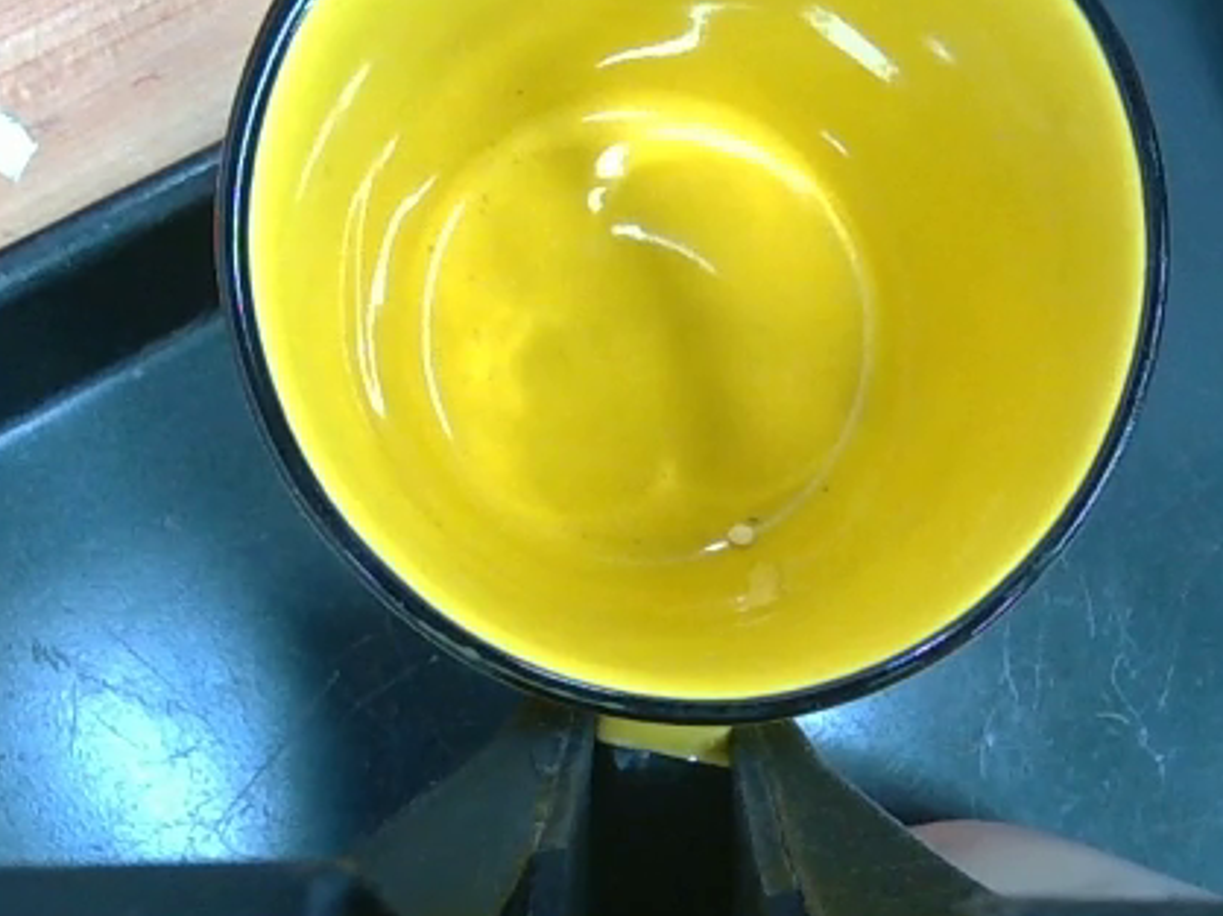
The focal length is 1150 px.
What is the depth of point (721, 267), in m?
0.14
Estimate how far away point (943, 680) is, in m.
0.21
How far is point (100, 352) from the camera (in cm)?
16.7
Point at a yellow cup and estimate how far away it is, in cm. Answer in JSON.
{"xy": [694, 238], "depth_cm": 13.8}
